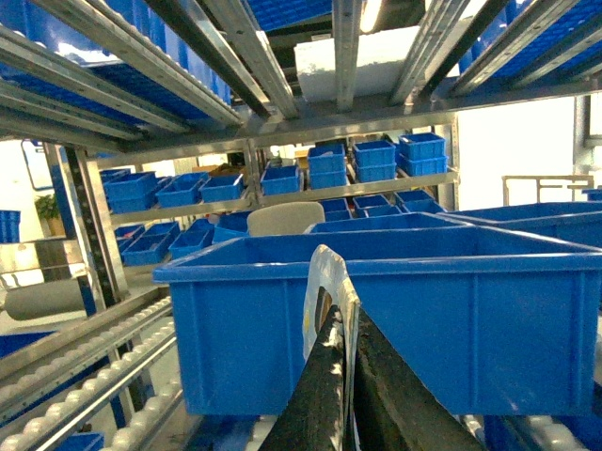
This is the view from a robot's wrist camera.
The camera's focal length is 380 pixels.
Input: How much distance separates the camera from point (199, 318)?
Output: About 0.427 meters
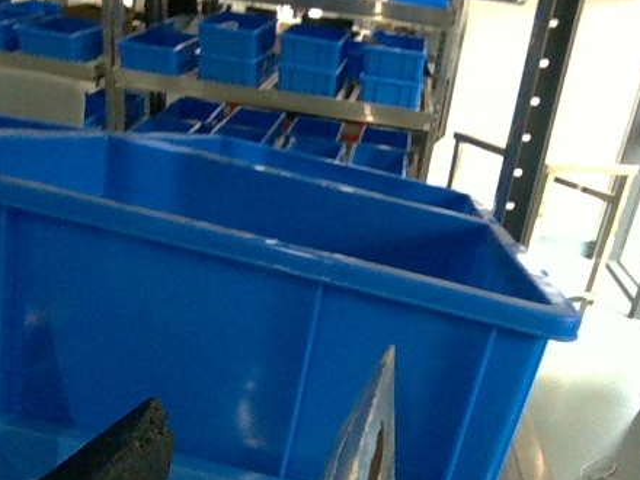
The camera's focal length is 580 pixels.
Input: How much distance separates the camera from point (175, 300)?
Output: About 0.341 meters
